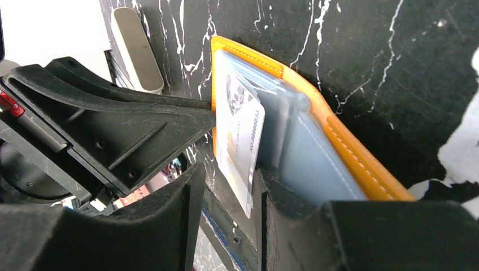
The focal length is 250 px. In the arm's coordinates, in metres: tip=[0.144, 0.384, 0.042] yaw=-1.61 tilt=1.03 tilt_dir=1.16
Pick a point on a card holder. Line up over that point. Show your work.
Card holder: pixel (314, 127)
Where the gripper would land: (235, 163)
Gap right in the image: about 0.046 m
Gap up in the image: about 0.044 m
Image right, in the arm's axes = (cos(yaw), sin(yaw)) = (cos(-1.61), sin(-1.61)) = (-0.039, -0.999)
Image up, in the arm's axes = (-sin(yaw), cos(yaw)) = (0.999, -0.039)
Move = gap right * image right + gap up * image up = 0.046 * (-0.039, -0.999) + 0.044 * (0.999, -0.039) = (0.042, -0.048) m
Goal = tip + move = (0.144, 0.384) + (0.042, -0.048) = (0.186, 0.336) m
Distance to move = sqrt(0.042^2 + (-0.048)^2) = 0.064 m
Already lined up (within 0.02 m)? 0.064 >= 0.02, so no
